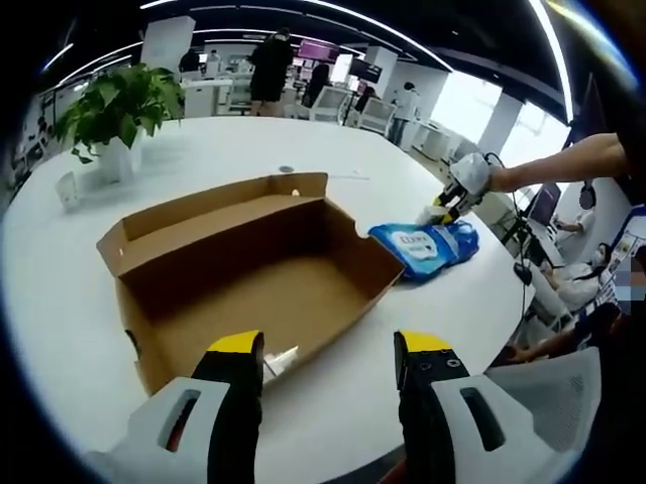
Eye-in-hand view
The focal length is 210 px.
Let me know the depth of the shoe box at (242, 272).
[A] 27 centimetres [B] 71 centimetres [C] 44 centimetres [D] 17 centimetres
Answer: A
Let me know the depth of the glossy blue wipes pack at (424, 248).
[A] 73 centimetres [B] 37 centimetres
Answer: B
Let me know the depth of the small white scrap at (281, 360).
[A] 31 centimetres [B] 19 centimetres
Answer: B
